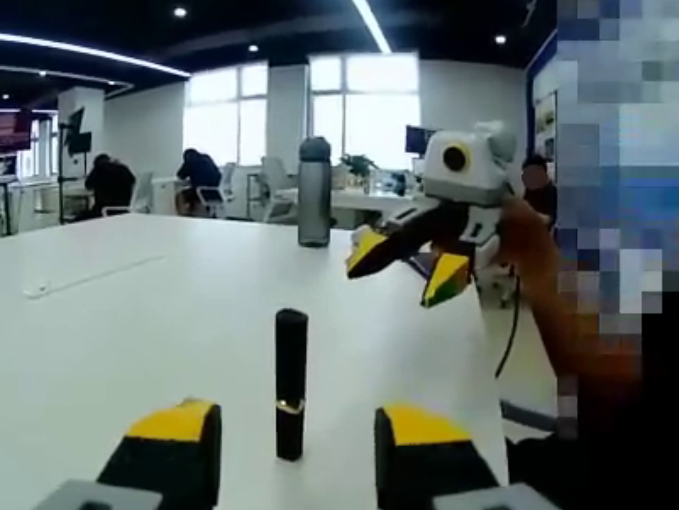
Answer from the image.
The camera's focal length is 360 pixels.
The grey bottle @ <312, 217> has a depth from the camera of 0.8 m.
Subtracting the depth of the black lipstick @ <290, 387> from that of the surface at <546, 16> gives 2.3 m.
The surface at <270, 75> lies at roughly 4.7 m from the camera.
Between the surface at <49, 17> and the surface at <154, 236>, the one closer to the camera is the surface at <154, 236>.
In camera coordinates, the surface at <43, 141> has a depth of 4.5 m.
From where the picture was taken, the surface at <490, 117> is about 4.0 m away.
